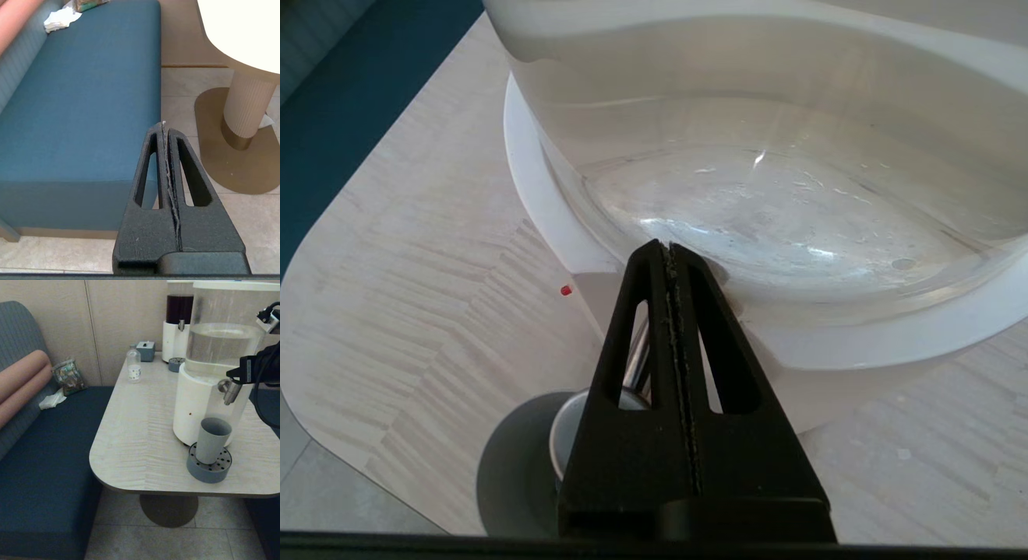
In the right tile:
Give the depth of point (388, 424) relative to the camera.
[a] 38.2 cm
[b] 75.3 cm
a
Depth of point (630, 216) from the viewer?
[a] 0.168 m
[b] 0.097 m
a
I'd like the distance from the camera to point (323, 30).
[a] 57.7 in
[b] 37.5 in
b
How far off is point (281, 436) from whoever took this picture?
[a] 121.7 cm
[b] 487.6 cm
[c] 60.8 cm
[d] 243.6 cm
a
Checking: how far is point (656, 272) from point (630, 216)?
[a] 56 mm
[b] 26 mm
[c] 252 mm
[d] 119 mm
a
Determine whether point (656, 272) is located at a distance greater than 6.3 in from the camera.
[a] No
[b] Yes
a
